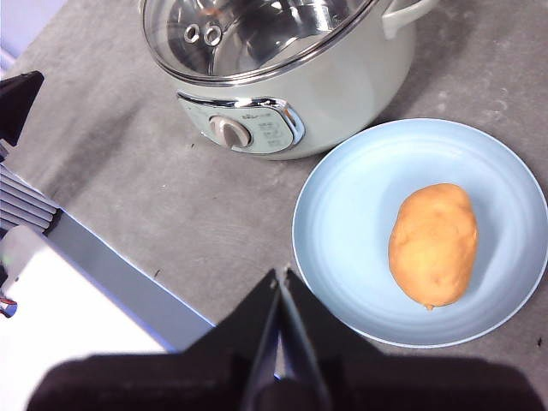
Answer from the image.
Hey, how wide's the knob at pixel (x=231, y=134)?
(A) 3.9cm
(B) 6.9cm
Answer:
A
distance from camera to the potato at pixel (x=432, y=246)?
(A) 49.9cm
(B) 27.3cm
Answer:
B
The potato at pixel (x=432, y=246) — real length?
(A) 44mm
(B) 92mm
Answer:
B
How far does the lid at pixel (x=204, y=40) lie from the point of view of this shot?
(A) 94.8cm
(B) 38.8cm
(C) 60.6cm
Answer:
B
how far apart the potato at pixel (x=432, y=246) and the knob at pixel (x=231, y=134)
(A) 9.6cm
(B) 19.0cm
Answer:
B
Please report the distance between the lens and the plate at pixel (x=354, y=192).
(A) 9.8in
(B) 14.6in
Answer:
B
